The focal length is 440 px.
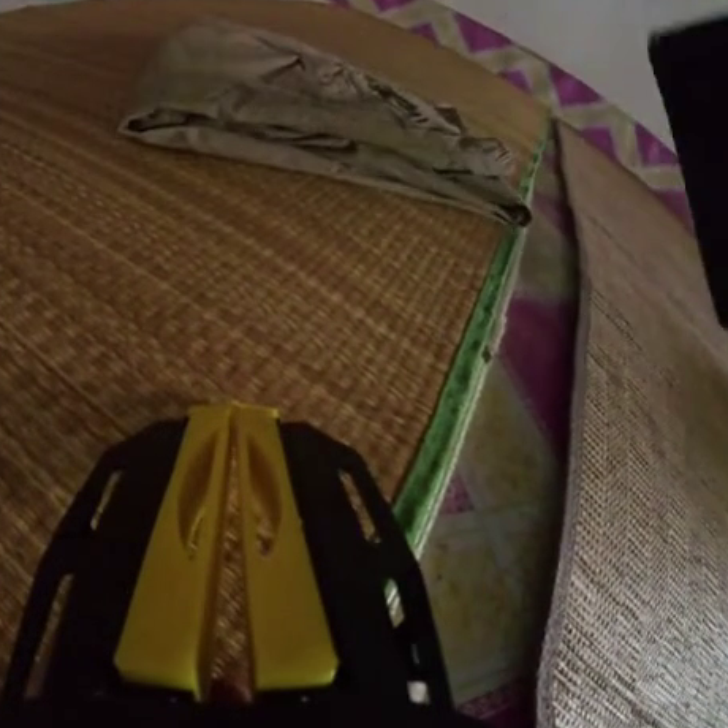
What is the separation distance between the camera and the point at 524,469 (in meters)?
0.336

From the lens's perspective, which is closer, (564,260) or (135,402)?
(135,402)

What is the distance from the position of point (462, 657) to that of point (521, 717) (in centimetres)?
5.9

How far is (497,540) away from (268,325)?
0.674ft

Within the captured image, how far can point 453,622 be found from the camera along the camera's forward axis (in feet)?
0.778

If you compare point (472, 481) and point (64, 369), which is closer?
point (64, 369)

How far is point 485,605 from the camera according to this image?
253 mm

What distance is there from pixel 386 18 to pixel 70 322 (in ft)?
6.522

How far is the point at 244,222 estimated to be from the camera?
32.6cm

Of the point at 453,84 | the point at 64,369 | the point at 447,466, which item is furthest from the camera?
the point at 453,84

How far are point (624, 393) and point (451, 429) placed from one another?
0.264m

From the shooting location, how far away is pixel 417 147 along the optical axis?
0.454 m

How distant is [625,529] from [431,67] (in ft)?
3.965

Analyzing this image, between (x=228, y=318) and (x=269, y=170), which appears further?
(x=269, y=170)

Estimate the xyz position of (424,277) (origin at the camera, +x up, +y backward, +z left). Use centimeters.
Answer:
(7.2, -38.1, -5.3)

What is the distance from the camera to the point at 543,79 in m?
1.591

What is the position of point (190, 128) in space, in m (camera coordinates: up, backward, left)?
(0.206, -0.339, 0.136)

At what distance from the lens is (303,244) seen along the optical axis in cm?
34.0

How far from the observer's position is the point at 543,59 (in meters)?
1.547

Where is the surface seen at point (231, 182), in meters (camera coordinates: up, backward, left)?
(0.155, -0.352, 0.104)

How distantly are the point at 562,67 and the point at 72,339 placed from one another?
2.024 m

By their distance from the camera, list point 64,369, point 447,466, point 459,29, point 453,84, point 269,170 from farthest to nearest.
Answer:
1. point 459,29
2. point 453,84
3. point 269,170
4. point 447,466
5. point 64,369

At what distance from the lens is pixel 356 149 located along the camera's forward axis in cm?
42.3
